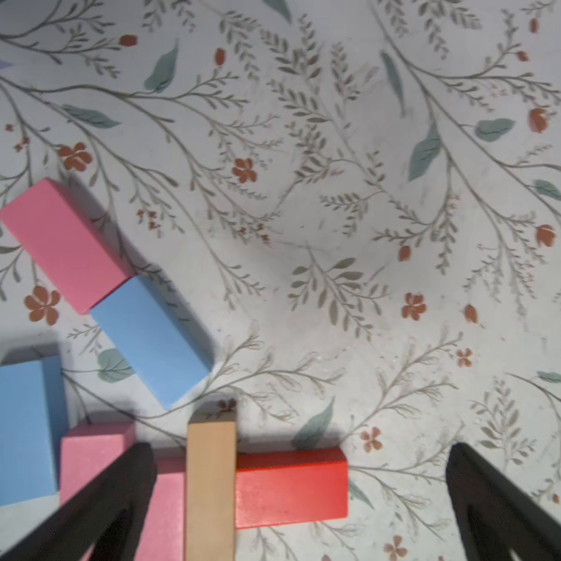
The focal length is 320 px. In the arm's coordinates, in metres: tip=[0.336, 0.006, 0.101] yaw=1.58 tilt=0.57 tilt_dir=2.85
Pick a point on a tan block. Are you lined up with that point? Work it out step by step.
Tan block: at (210, 485)
Spot straight below the gripper: (271, 385)
Offset right in the picture ~ -0.032 m
Offset up in the picture ~ -0.043 m
Picture right, in the arm's axes = (cos(yaw), sin(yaw)) = (cos(1.58), sin(1.58)) = (-0.009, 1.000)
Picture up, in the arm's axes = (-sin(yaw), cos(yaw)) = (-1.000, -0.009)
Move = offset right * picture right + offset up * picture up = -0.032 * (-0.009, 1.000) + (-0.043) * (-1.000, -0.009) = (0.043, -0.032) m
Goal = tip + move = (0.336, 0.006) + (0.043, -0.032) = (0.379, -0.026) m
Distance to move = sqrt(0.043**2 + (-0.032)**2) = 0.054 m
Lined up (within 0.02 m)? 0.054 >= 0.02, so no
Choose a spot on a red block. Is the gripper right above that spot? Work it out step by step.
Red block: at (292, 487)
Spot straight below the gripper: (271, 385)
Offset right in the picture ~ 0.010 m
Offset up in the picture ~ -0.047 m
Picture right, in the arm's axes = (cos(yaw), sin(yaw)) = (cos(1.58), sin(1.58)) = (-0.009, 1.000)
Picture up, in the arm's axes = (-sin(yaw), cos(yaw)) = (-1.000, -0.009)
Move = offset right * picture right + offset up * picture up = 0.010 * (-0.009, 1.000) + (-0.047) * (-1.000, -0.009) = (0.047, 0.010) m
Goal = tip + move = (0.336, 0.006) + (0.047, 0.010) = (0.383, 0.016) m
Distance to move = sqrt(0.047**2 + 0.010**2) = 0.048 m
Lined up (within 0.02 m)? 0.048 >= 0.02, so no
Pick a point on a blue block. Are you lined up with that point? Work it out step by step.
Blue block: at (20, 430)
Spot straight below the gripper: (271, 385)
Offset right in the picture ~ -0.119 m
Offset up in the picture ~ -0.011 m
Picture right, in the arm's axes = (cos(yaw), sin(yaw)) = (cos(1.58), sin(1.58)) = (-0.009, 1.000)
Picture up, in the arm's axes = (-sin(yaw), cos(yaw)) = (-1.000, -0.009)
Move = offset right * picture right + offset up * picture up = -0.119 * (-0.009, 1.000) + (-0.011) * (-1.000, -0.009) = (0.012, -0.119) m
Goal = tip + move = (0.336, 0.006) + (0.012, -0.119) = (0.348, -0.113) m
Distance to move = sqrt(0.012**2 + (-0.119)**2) = 0.120 m
Lined up (within 0.02 m)? 0.120 >= 0.02, so no
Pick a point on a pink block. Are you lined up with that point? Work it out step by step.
Pink block: at (92, 451)
Spot straight below the gripper: (271, 385)
Offset right in the picture ~ -0.088 m
Offset up in the picture ~ -0.022 m
Picture right, in the arm's axes = (cos(yaw), sin(yaw)) = (cos(1.58), sin(1.58)) = (-0.009, 1.000)
Picture up, in the arm's axes = (-sin(yaw), cos(yaw)) = (-1.000, -0.009)
Move = offset right * picture right + offset up * picture up = -0.088 * (-0.009, 1.000) + (-0.022) * (-1.000, -0.009) = (0.023, -0.088) m
Goal = tip + move = (0.336, 0.006) + (0.023, -0.088) = (0.359, -0.082) m
Distance to move = sqrt(0.023**2 + (-0.088)**2) = 0.091 m
Lined up (within 0.02 m)? 0.091 >= 0.02, so no
